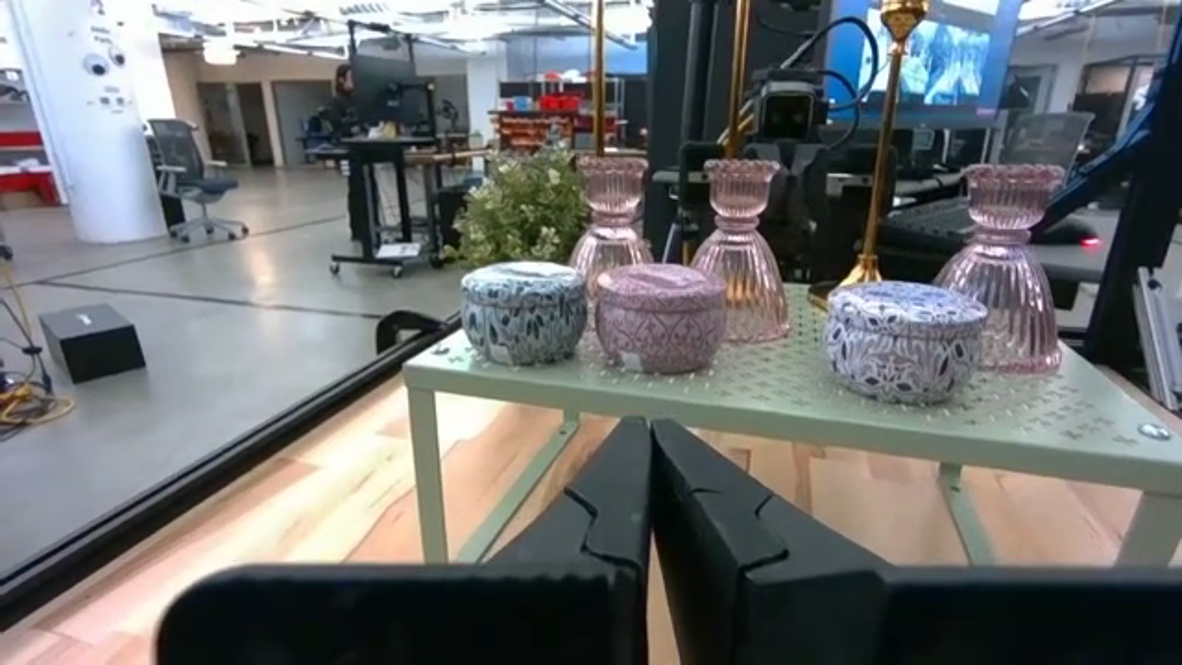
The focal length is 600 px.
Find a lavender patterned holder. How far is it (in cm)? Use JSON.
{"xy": [662, 303], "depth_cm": 29.2}
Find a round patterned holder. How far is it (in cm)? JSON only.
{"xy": [905, 326], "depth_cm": 26.4}
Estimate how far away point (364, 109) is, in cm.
345.6
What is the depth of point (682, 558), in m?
0.081
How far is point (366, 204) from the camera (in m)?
3.564
